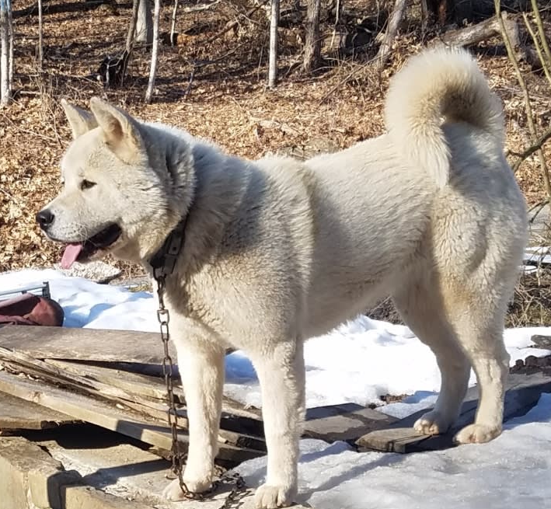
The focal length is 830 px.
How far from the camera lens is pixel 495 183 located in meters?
3.94

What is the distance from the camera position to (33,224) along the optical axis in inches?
423

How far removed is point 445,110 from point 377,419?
1.67 m

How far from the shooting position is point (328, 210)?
3.55 metres

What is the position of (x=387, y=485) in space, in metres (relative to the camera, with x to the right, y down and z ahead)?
(0.45, 0.93, 3.34)

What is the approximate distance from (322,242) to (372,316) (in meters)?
3.94

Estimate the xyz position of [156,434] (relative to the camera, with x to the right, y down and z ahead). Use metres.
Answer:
(-0.54, 0.82, 3.79)

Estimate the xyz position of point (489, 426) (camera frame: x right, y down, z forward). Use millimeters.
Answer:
(1019, 816, 3948)

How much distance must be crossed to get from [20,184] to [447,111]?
28.7 feet

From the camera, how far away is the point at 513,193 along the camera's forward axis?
4024 millimetres

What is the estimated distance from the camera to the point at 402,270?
385 cm

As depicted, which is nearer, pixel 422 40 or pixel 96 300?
pixel 96 300

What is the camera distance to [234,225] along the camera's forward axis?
3.29 metres

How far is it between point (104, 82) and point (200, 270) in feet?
42.7

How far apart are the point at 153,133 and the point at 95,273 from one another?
18.6 ft

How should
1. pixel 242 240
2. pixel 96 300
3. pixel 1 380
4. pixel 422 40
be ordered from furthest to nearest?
pixel 422 40 → pixel 96 300 → pixel 1 380 → pixel 242 240

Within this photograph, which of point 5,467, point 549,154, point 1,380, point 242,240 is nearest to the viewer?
point 242,240

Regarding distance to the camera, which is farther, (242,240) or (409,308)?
(409,308)

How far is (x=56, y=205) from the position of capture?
318 centimetres

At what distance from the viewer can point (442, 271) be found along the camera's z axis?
3834mm

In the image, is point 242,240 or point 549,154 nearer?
point 242,240

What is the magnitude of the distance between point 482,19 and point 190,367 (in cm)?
1437

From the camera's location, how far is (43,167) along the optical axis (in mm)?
12108
